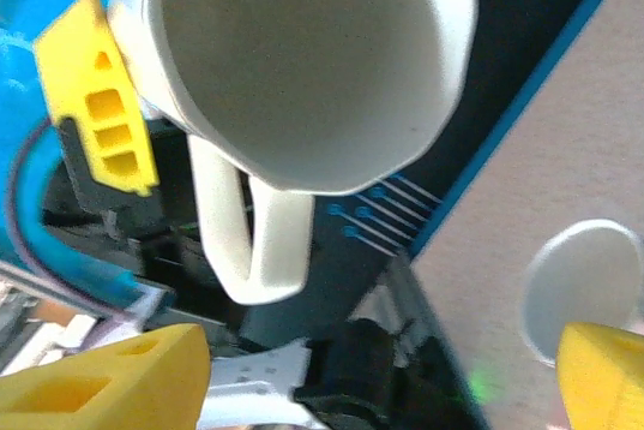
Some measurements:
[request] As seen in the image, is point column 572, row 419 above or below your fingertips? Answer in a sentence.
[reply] Point column 572, row 419 appears below the fingertips in the image.
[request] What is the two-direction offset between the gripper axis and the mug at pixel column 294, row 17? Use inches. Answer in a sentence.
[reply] The in-plane displacement from the gripper axis to the mug at pixel column 294, row 17 amounts to 1.2 inches to the left and 1.9 inches up.
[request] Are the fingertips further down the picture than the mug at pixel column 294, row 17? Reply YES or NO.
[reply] YES.
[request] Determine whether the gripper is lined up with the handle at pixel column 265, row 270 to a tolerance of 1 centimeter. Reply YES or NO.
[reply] NO
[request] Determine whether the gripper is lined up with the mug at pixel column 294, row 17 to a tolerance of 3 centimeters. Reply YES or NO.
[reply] NO
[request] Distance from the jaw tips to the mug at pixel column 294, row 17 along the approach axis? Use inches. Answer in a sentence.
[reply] Along the tool axis, the mug at pixel column 294, row 17 sits beyond the tool tip by 4.4 inches.
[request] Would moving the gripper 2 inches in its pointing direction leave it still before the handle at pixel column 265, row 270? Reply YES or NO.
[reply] NO
